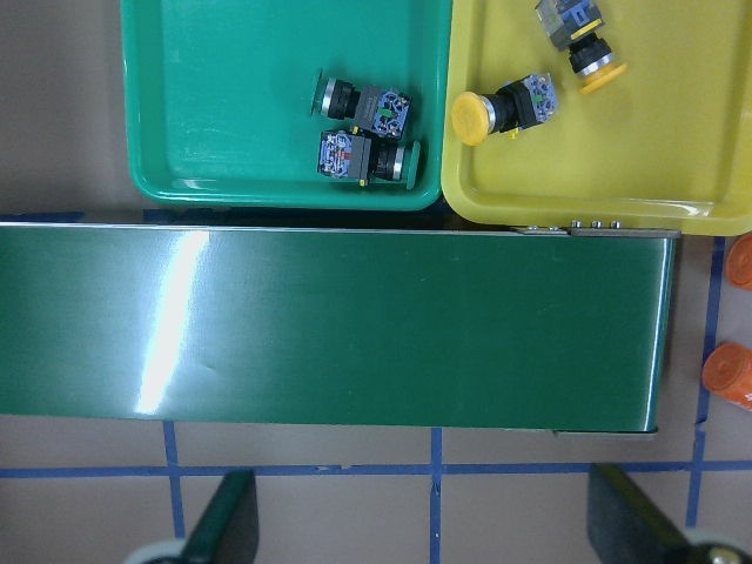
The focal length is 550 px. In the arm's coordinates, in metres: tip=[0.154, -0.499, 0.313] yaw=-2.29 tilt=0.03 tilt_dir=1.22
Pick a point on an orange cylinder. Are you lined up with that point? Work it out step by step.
Orange cylinder: pixel (726, 370)
Where the gripper would land: (403, 320)
Error right in the image ≈ 0.275 m
Error up in the image ≈ -0.061 m
Image right, in the arm's axes = (cos(yaw), sin(yaw)) = (cos(-2.29), sin(-2.29)) = (-0.659, -0.752)
Image up, in the arm's axes = (-sin(yaw), cos(yaw)) = (0.752, -0.659)
Move = error right · image right + error up · image up = 0.275 · (-0.659, -0.752) + (-0.061) · (0.752, -0.659) = (-0.227, -0.167) m
Target = tip + move = (0.154, -0.499) + (-0.227, -0.167) = (-0.073, -0.666) m
Distance to move = √((-0.227)² + (-0.167)²) = 0.282 m
Lined up (within 0.02 m)? 0.282 ≥ 0.02, so no
